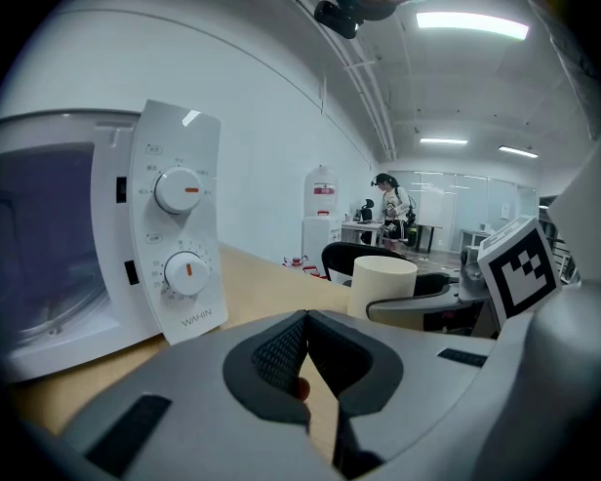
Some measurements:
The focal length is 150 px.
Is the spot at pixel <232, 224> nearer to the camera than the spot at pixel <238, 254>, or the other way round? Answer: The spot at pixel <238, 254>
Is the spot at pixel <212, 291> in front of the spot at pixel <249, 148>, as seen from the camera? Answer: Yes
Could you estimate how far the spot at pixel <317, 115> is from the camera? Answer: 52.2 inches
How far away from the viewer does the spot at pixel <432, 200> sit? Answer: 128.2 inches
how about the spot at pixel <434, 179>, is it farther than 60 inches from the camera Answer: Yes
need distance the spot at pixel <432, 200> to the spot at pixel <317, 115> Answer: 159.9 inches
